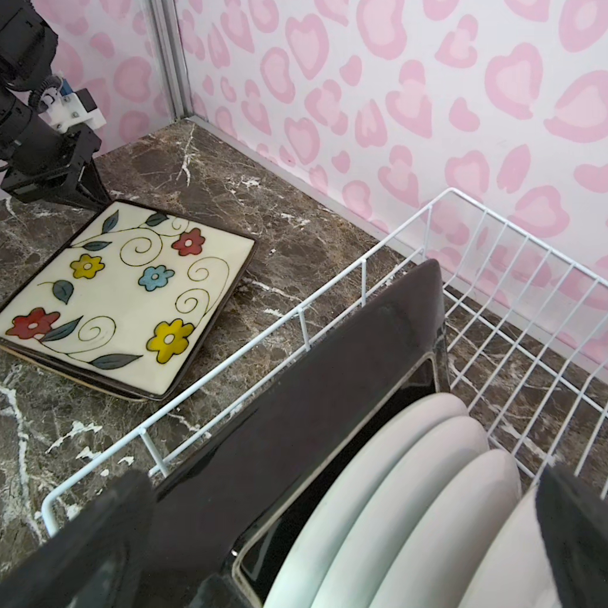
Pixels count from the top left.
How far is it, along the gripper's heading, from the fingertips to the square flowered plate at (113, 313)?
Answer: 0.284 meters.
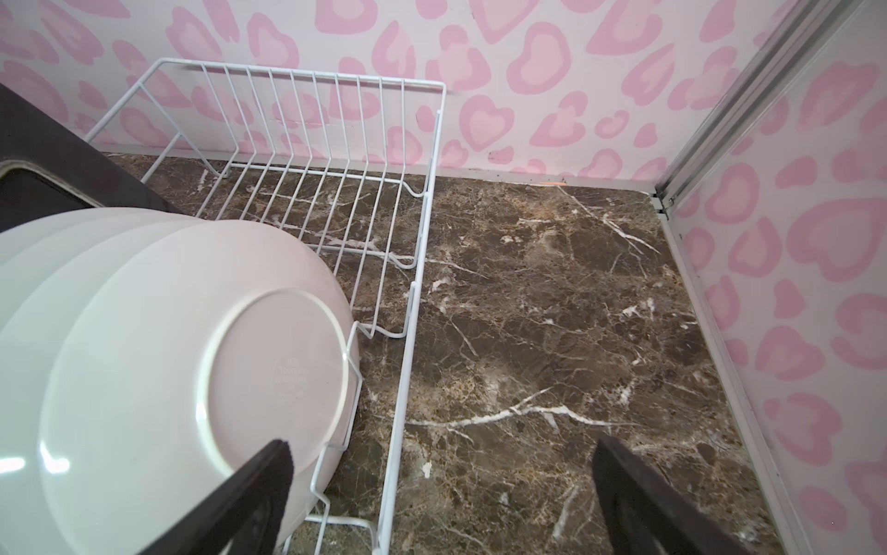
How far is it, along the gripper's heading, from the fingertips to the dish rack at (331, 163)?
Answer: 0.411 meters.
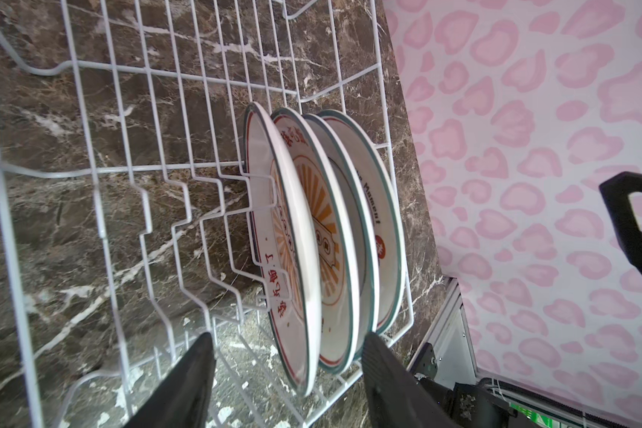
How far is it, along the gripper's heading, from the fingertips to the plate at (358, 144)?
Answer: 0.109 meters.
